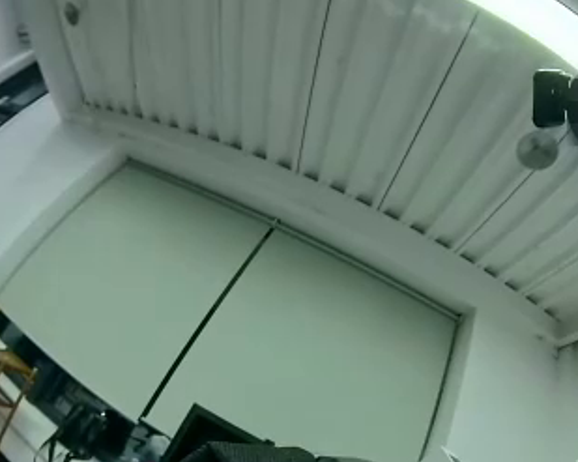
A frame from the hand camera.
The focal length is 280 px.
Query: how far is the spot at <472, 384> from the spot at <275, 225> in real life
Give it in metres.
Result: around 1.963 metres
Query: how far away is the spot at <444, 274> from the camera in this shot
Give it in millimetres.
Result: around 2024 millimetres
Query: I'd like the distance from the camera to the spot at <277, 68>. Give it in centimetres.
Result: around 192.1 centimetres
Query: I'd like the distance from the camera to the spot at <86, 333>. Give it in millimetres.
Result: around 1682 millimetres
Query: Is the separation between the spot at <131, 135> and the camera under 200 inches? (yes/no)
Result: yes
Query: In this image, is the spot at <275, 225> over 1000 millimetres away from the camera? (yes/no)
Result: yes
